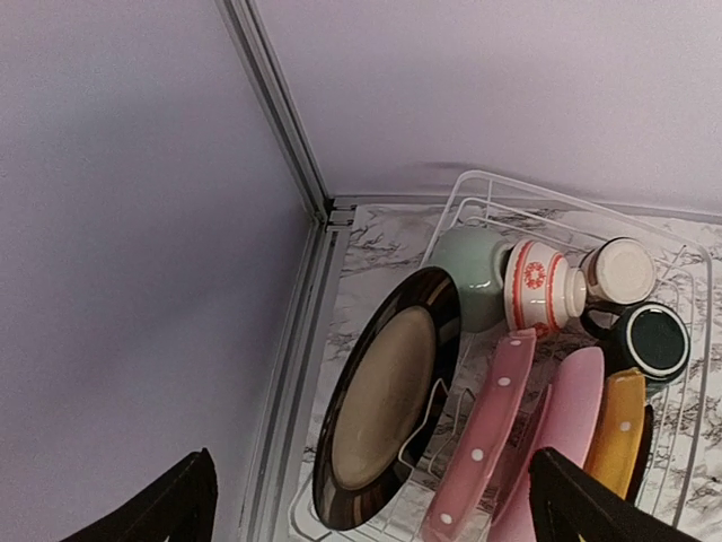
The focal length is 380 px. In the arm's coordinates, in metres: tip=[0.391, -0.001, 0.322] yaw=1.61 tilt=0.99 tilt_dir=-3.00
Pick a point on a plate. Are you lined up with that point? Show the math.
Plate: at (469, 469)
Spot straight below the gripper: (423, 489)
Gap right in the picture ≈ 0.035 m
Gap up in the picture ≈ 0.007 m
Picture right, in the arm's axes = (cos(yaw), sin(yaw)) = (cos(1.61), sin(1.61)) = (-0.039, 0.999)
Picture up, in the arm's axes = (-sin(yaw), cos(yaw)) = (-0.999, -0.039)
Move = gap right × picture right + gap up × picture up = 0.035 × (-0.039, 0.999) + 0.007 × (-0.999, -0.039) = (-0.008, 0.035) m
Goal = tip + move = (0.391, -0.001) + (-0.008, 0.035) = (0.383, 0.034) m
Distance to move = √((-0.008)² + 0.035²) = 0.036 m
Lined up (within 0.02 m)? 0.036 ≥ 0.02, so no
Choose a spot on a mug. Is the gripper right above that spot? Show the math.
Mug: at (648, 339)
Spot straight below the gripper: (423, 489)
Gap right in the picture ≈ 0.221 m
Gap up in the picture ≈ 0.095 m
Picture right, in the arm's axes = (cos(yaw), sin(yaw)) = (cos(1.61), sin(1.61)) = (-0.039, 0.999)
Picture up, in the arm's axes = (-sin(yaw), cos(yaw)) = (-0.999, -0.039)
Move = gap right × picture right + gap up × picture up = 0.221 × (-0.039, 0.999) + 0.095 × (-0.999, -0.039) = (-0.104, 0.217) m
Goal = tip + move = (0.391, -0.001) + (-0.104, 0.217) = (0.287, 0.216) m
Distance to move = √((-0.104)² + 0.217²) = 0.241 m
Lined up (within 0.02 m)? 0.241 ≥ 0.02, so no
